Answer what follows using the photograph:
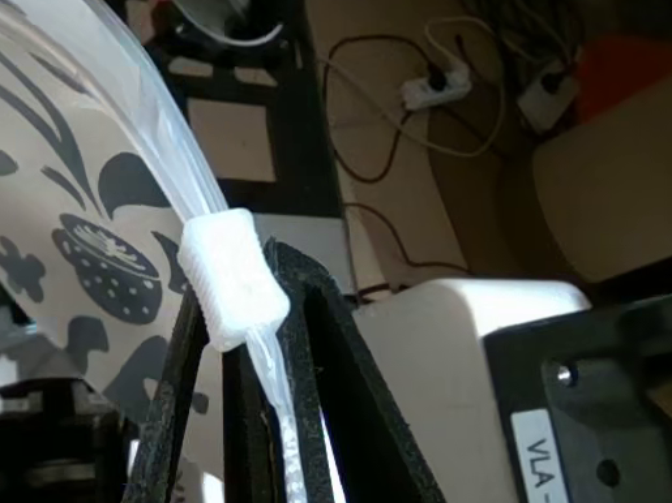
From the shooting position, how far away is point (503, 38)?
1.804 m

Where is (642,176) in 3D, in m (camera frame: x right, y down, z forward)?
(0.492, -0.120, 1.510)

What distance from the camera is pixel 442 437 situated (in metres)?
0.275

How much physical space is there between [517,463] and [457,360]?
3.6 cm

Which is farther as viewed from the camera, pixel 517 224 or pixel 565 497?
pixel 517 224

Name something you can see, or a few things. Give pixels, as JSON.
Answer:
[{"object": "small white slider", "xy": [238, 280]}]

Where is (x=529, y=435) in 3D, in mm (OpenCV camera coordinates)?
(54, 53, 254)

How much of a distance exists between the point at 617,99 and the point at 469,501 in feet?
5.353

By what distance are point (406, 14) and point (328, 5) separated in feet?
0.635

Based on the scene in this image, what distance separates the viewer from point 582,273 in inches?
61.29

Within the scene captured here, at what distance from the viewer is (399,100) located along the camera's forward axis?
1.584 metres

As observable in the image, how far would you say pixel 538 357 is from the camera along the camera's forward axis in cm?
26.1

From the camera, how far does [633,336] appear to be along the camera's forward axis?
255 mm

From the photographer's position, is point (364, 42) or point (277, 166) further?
point (364, 42)

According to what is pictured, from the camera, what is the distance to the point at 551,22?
1.897m

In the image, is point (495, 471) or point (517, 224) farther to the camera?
point (517, 224)

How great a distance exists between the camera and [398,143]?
154.8 cm

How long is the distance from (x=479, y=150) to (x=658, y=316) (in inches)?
56.70
